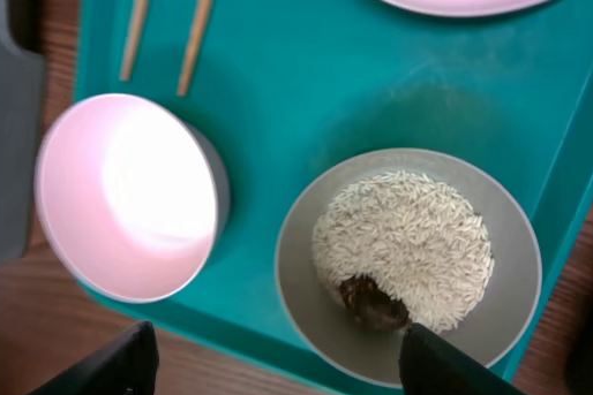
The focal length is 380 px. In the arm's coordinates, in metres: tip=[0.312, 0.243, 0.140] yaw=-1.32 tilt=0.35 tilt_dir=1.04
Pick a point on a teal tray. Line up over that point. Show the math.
Teal tray: pixel (335, 80)
Where the gripper would land: (333, 226)
Offset right in the image: about -0.002 m
Offset up in the image: about 0.083 m
Image right, in the arm's axes = (cos(yaw), sin(yaw)) = (cos(-1.32), sin(-1.32)) = (0.248, -0.969)
Image up, in the arm's axes = (-sin(yaw), cos(yaw)) = (0.969, 0.248)
Move = offset right * image right + offset up * image up = -0.002 * (0.248, -0.969) + 0.083 * (0.969, 0.248) = (0.080, 0.023) m
New position = tip + move = (0.312, 0.243) + (0.080, 0.023) = (0.392, 0.266) m
Length of the move = sqrt(0.080^2 + 0.023^2) = 0.083 m
Lined up before moving (within 0.02 m)? 0.083 >= 0.02, so no
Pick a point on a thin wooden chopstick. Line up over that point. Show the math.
Thin wooden chopstick: pixel (192, 47)
Where the gripper would land: (333, 226)
Offset right in the image: about -0.090 m
Offset up in the image: about 0.105 m
Image right, in the arm's axes = (cos(yaw), sin(yaw)) = (cos(-1.32), sin(-1.32)) = (0.248, -0.969)
Image up, in the arm's axes = (-sin(yaw), cos(yaw)) = (0.969, 0.248)
Move = offset right * image right + offset up * image up = -0.090 * (0.248, -0.969) + 0.105 * (0.969, 0.248) = (0.079, 0.113) m
New position = tip + move = (0.312, 0.243) + (0.079, 0.113) = (0.391, 0.356) m
Length of the move = sqrt(0.079^2 + 0.113^2) = 0.138 m
Lined up before moving (within 0.02 m)? 0.138 >= 0.02, so no
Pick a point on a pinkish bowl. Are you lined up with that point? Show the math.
Pinkish bowl: pixel (133, 184)
Where the gripper would land: (333, 226)
Offset right in the image: about -0.134 m
Offset up in the image: about 0.020 m
Image right, in the arm's axes = (cos(yaw), sin(yaw)) = (cos(-1.32), sin(-1.32)) = (0.248, -0.969)
Image up, in the arm's axes = (-sin(yaw), cos(yaw)) = (0.969, 0.248)
Move = offset right * image right + offset up * image up = -0.134 * (0.248, -0.969) + 0.020 * (0.969, 0.248) = (-0.014, 0.135) m
New position = tip + move = (0.312, 0.243) + (-0.014, 0.135) = (0.298, 0.378) m
Length of the move = sqrt((-0.014)^2 + 0.135^2) = 0.136 m
Lined up (within 0.02 m)? 0.136 >= 0.02, so no
